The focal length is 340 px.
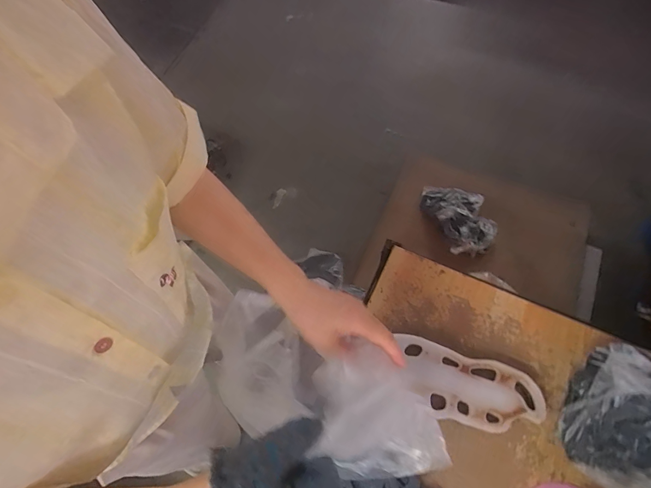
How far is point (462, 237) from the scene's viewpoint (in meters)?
1.304

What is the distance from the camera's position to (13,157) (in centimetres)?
15.7

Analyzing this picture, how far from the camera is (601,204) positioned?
59.55 inches

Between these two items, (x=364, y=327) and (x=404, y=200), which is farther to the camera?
(x=404, y=200)

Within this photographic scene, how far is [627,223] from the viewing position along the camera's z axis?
1.429 m

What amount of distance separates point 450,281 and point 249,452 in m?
0.422

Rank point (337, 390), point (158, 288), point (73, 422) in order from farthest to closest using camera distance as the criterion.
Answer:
point (337, 390) > point (158, 288) > point (73, 422)

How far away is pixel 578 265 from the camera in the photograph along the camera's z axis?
4.562ft

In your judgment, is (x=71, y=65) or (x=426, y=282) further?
(x=426, y=282)

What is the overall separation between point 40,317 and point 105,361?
5.9 cm

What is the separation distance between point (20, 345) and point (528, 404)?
0.559 m

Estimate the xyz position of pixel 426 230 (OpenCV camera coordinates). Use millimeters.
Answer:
(417, -55, 1409)

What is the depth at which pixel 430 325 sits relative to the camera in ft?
1.780

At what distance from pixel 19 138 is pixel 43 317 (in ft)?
0.322

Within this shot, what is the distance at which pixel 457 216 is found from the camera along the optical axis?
132.6 centimetres

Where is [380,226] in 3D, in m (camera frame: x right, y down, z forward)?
(0.253, -0.081, 1.562)

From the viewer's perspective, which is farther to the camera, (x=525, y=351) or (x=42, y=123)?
(x=525, y=351)

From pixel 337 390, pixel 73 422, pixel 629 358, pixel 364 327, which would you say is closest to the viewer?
pixel 73 422

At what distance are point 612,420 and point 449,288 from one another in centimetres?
25.1

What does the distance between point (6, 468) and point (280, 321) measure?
326 millimetres

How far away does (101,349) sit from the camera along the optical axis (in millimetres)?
230

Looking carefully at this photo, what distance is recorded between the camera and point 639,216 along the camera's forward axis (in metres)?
1.389

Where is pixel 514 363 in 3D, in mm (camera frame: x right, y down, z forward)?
(279, 176, 504)
